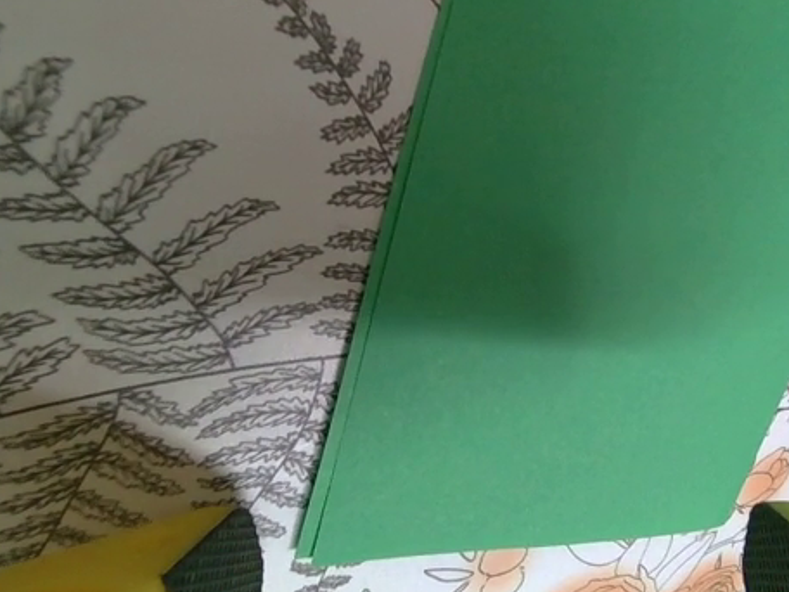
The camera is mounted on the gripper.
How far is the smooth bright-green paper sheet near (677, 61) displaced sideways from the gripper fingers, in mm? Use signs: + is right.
26
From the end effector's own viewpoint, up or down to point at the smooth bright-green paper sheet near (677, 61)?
up
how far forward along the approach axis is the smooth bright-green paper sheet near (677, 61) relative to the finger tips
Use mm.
33
